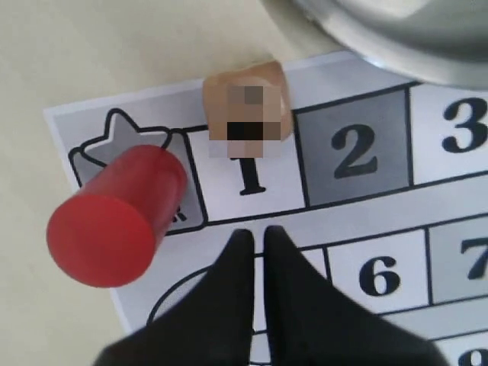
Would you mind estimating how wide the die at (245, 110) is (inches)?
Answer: about 1.1 in
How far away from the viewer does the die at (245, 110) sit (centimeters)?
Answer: about 12.7 cm
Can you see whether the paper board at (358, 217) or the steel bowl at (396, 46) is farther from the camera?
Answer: the paper board
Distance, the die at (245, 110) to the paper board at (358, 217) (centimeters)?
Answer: about 8.1 cm
